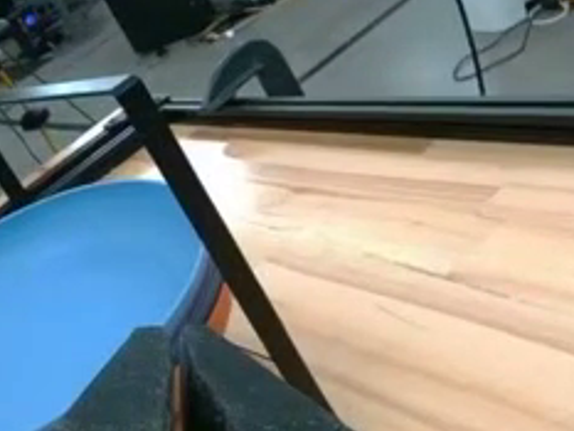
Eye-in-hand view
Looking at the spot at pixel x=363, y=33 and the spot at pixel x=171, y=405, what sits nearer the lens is the spot at pixel x=171, y=405.
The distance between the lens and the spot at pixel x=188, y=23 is 166 in.
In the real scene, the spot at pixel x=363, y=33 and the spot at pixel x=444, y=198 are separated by 108 in, point to point.
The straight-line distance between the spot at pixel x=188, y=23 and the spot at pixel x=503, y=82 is 89 in.
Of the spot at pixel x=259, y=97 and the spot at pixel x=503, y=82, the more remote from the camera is the spot at pixel x=503, y=82.
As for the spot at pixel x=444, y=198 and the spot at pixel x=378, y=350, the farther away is the spot at pixel x=444, y=198.
